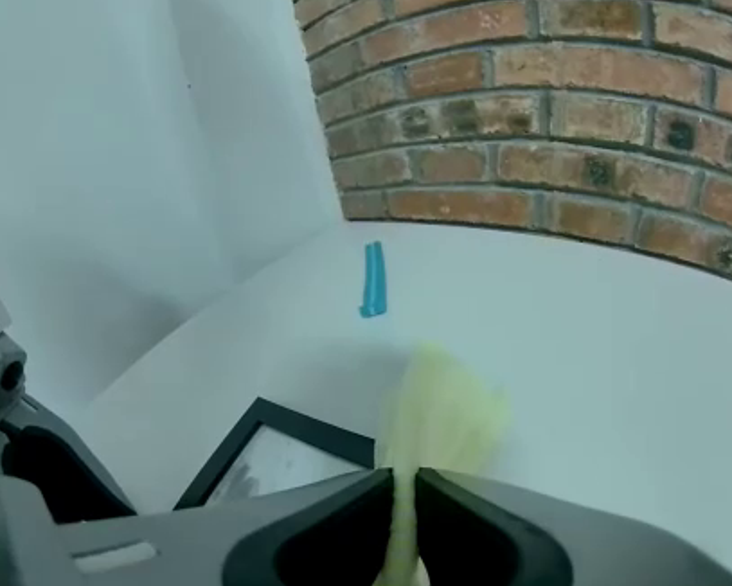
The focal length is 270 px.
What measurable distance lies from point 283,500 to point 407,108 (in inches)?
17.15

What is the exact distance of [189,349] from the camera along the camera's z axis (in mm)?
279

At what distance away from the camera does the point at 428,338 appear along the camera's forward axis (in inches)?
7.86

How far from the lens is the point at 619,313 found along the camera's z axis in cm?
16.6

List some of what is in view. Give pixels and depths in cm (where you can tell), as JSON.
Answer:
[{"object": "brick wall", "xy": [646, 45]}, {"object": "cloth", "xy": [437, 407], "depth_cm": 12.0}]

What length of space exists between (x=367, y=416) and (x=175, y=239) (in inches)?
14.52

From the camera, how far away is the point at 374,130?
398 mm

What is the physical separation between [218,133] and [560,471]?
20.38 inches

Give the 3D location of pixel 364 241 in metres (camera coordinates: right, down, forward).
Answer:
(-0.003, -0.077, 0.412)

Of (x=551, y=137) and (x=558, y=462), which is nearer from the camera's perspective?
(x=558, y=462)

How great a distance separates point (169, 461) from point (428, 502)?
0.629ft

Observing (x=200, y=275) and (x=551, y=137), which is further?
(x=200, y=275)

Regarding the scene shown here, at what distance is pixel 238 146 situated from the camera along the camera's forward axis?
1.252 feet

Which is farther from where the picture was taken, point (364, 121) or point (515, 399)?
point (364, 121)

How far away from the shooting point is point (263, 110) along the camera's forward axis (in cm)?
39.0

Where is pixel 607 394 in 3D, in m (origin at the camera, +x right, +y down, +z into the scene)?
(0.144, 0.057, 0.116)

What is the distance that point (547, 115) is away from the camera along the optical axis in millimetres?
245

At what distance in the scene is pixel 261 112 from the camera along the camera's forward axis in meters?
0.389
